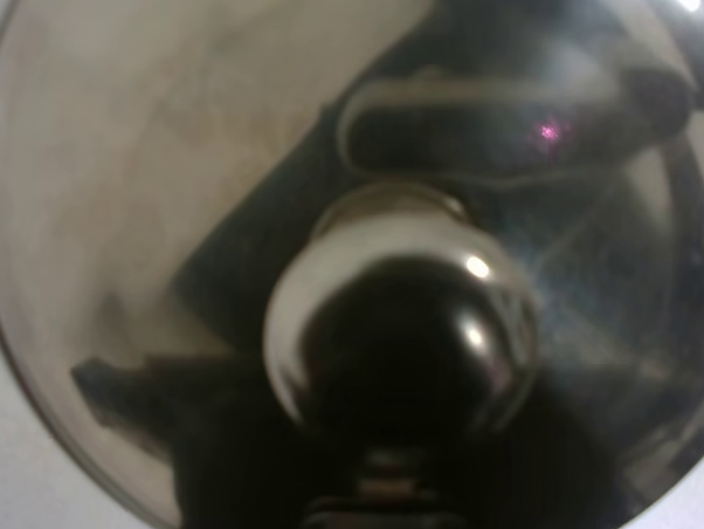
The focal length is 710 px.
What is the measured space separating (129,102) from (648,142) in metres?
0.11

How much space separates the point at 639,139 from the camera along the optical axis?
154 mm

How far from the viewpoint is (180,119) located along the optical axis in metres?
0.16

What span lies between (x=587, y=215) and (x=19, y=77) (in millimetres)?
125

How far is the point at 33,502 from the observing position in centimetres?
17.8

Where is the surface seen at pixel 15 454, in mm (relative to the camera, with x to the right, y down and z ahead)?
(-82, 46, 175)

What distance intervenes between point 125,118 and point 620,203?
10.9 centimetres

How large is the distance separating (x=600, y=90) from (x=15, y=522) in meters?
0.17

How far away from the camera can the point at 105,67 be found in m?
0.15

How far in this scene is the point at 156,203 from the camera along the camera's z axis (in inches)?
6.29

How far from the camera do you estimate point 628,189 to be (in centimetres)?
15.6

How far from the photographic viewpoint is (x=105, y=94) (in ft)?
0.51

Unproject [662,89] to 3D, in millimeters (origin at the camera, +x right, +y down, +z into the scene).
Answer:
(66, -37, 152)

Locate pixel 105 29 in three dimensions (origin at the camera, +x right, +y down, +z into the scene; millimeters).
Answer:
(-51, -49, 150)

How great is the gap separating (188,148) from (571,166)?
8.4 cm

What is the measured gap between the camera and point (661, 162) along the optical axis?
15.5 centimetres

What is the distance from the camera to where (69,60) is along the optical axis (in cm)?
15.2
